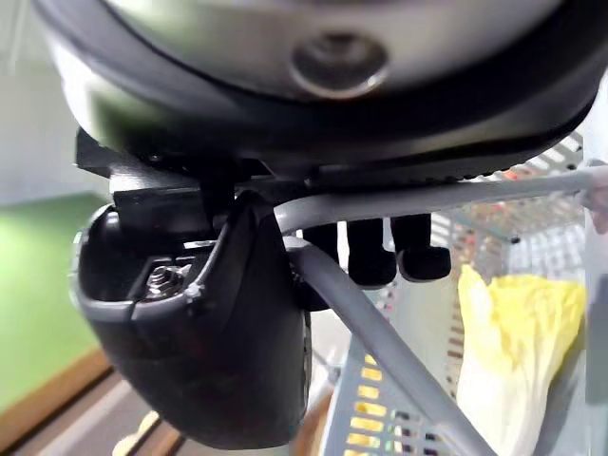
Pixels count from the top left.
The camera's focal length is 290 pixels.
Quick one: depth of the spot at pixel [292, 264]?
91 millimetres
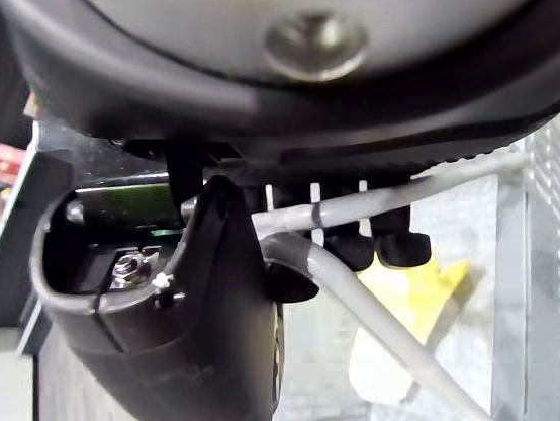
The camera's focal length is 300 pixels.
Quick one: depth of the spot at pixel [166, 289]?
47 millimetres
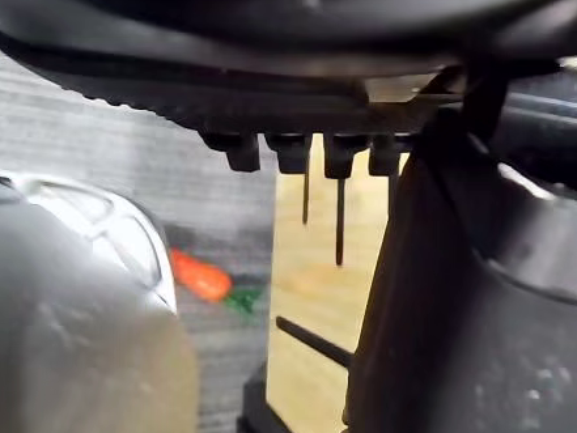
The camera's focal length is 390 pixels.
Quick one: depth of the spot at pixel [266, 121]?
76 millimetres
